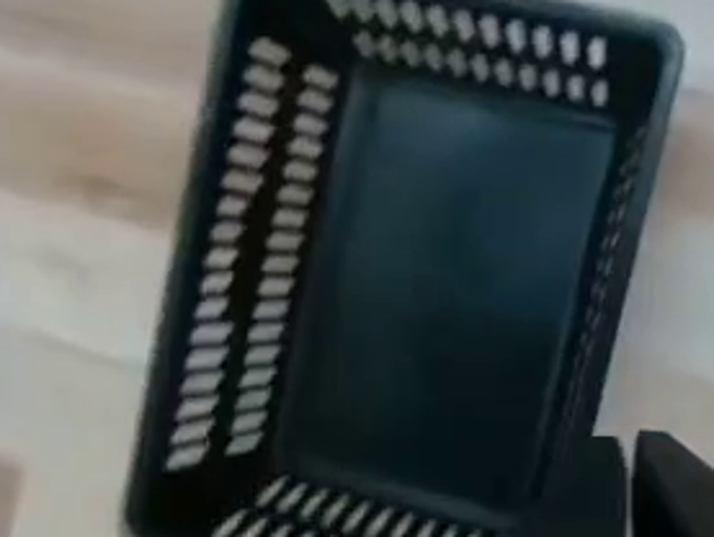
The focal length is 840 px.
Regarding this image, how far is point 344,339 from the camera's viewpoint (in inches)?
10.55

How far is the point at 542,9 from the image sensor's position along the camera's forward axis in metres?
0.197

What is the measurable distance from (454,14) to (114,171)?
5.31 inches

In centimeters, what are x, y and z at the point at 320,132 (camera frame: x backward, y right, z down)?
(-26.2, -0.9, -4.0)

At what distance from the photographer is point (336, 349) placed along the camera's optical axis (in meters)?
0.269

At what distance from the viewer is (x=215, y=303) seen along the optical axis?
24.1 cm

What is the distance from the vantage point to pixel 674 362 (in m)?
0.232

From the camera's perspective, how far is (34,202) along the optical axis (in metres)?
0.307

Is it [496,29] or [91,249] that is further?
[91,249]

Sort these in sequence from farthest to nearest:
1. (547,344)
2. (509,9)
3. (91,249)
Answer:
(91,249) > (547,344) > (509,9)

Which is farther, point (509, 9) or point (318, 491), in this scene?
point (318, 491)

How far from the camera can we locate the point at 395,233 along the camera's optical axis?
262 mm

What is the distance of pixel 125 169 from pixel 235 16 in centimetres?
9.0

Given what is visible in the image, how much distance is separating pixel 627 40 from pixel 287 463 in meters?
0.166

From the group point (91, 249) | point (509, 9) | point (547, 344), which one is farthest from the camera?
point (91, 249)

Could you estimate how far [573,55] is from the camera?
211 millimetres

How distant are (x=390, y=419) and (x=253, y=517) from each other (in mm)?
49

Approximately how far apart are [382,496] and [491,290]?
0.074m

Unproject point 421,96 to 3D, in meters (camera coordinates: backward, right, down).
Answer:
(-0.258, 0.020, -0.052)

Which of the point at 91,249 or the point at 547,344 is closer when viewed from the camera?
the point at 547,344

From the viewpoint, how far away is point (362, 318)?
26.6 cm

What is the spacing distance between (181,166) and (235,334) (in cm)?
6.7

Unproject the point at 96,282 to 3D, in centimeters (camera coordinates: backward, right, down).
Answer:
(-29.9, -8.3, 0.5)
